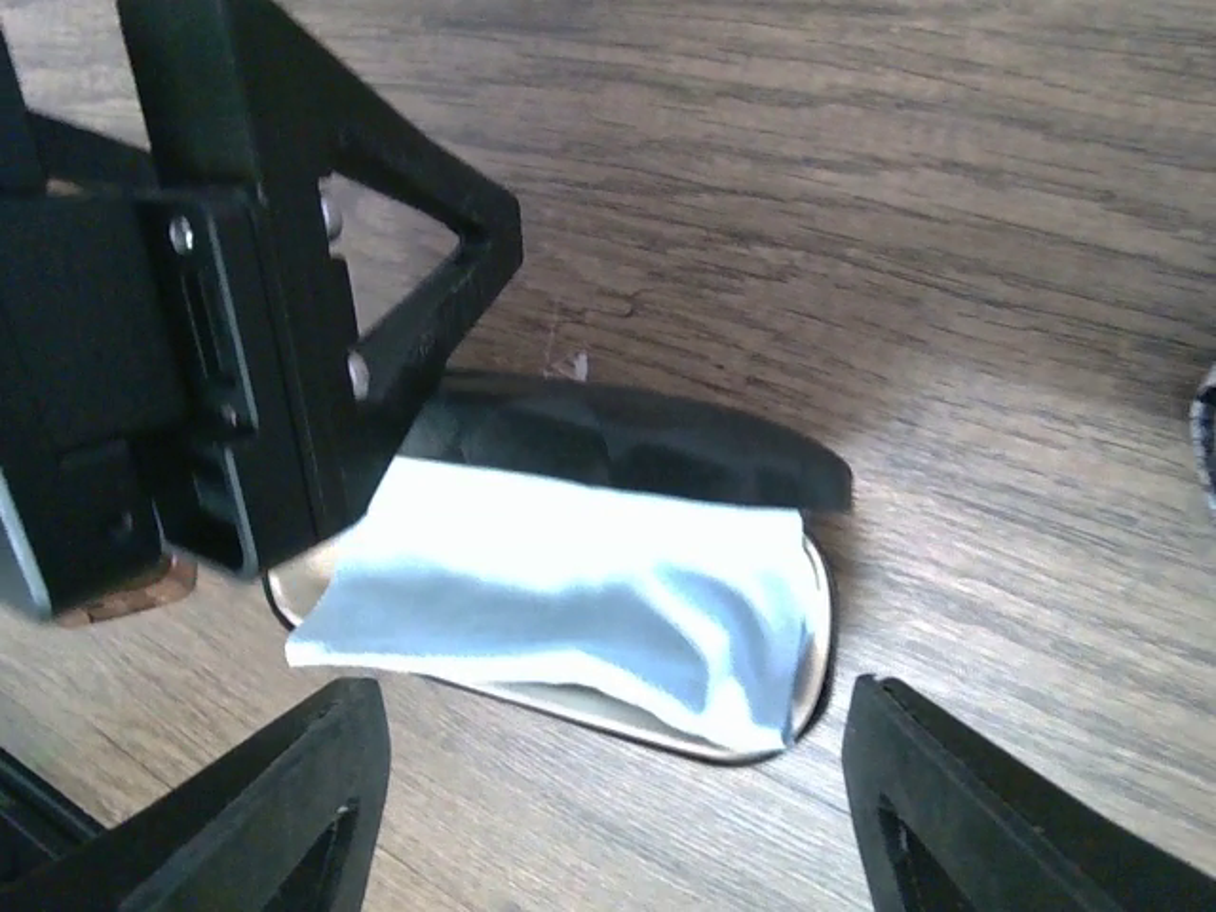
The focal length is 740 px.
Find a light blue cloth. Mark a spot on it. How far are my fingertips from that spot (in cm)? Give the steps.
Where the fingertips would meet: pixel (616, 723), depth ~ 9.5 cm
Light blue cloth: pixel (479, 574), depth ~ 18.7 cm
Forward = object depth - fingertip depth = 18.7 - 9.5 = 9.2 cm
Right of the fingertips ~ -3.3 cm
Down from the fingertips ~ -0.4 cm
Straight-line distance = sqrt(forward**2 + right**2 + down**2) = sqrt(9.2**2 + (-3.3)**2 + (-0.4)**2) = 9.8 cm
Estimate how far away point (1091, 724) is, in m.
0.155
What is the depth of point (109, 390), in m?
0.079
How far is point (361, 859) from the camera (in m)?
0.093
